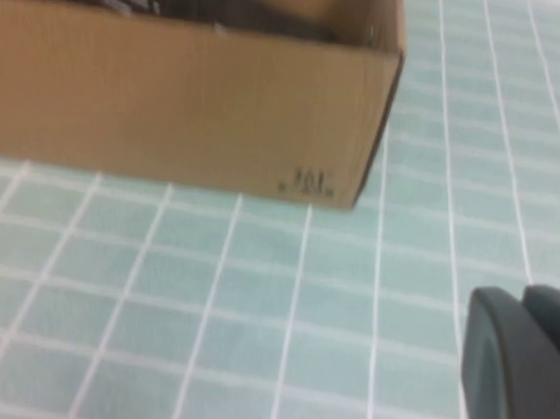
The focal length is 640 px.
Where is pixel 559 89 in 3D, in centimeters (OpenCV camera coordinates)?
(25.2, -10.9, 59.1)

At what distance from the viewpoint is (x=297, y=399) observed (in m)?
0.342

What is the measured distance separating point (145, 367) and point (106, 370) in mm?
20

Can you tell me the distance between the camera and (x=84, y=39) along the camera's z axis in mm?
362

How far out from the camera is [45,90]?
0.396 meters

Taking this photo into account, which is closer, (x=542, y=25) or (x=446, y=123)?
(x=446, y=123)

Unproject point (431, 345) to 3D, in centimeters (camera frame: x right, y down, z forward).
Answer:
(8.9, 7.9, 37.7)

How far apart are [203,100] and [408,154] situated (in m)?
0.187

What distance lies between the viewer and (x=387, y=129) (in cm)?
52.2

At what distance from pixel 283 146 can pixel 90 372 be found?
17.5 cm

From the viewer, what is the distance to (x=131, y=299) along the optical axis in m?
0.377

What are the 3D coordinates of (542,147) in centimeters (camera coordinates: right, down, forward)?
(21.2, -5.0, 52.6)

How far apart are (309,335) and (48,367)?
143mm

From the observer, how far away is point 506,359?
91 mm

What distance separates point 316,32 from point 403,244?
20.6cm

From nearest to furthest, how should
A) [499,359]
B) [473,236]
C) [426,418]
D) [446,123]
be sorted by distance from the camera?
[499,359] → [426,418] → [473,236] → [446,123]

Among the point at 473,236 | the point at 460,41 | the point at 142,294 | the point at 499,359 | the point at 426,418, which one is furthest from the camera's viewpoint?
the point at 460,41

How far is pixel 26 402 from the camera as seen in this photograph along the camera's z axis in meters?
0.325

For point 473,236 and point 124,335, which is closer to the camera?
point 124,335

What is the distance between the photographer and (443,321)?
0.390m

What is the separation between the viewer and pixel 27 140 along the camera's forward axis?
432 mm

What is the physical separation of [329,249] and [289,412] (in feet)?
0.393
